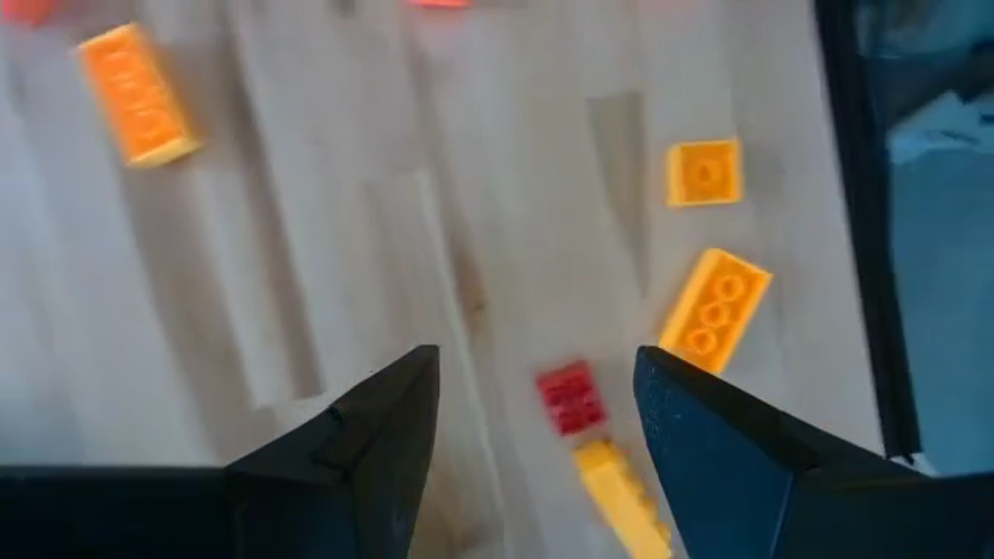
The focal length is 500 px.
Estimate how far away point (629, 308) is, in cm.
29.3
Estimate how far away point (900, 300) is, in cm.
29.2
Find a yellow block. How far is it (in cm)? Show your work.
Position in the image: (615, 489)
Endpoints: (604, 515), (643, 490)
Size in pixels = sqrt((643 - 604)**2 + (515 - 490)**2) = 46 px
True size ~ 2.6 cm
Distance = focal length * true size / size in pixels = 500 * 2.6 / 46 = 28.3 cm
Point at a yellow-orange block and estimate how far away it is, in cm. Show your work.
Position in the image: (152, 132)
Endpoints: (104, 111), (167, 83)
Size in pixels = sqrt((167 - 104)**2 + (111 - 83)**2) = 69 px
True size ~ 3.6 cm
Distance = focal length * true size / size in pixels = 500 * 3.6 / 69 = 26.1 cm
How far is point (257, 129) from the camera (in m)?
0.282
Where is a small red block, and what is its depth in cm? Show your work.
Position in the image: (567, 388)
Endpoints: (560, 369), (583, 427)
Size in pixels = sqrt((583 - 560)**2 + (427 - 369)**2) = 62 px
True size ~ 3.6 cm
Distance = focal length * true size / size in pixels = 500 * 3.6 / 62 = 29.0 cm
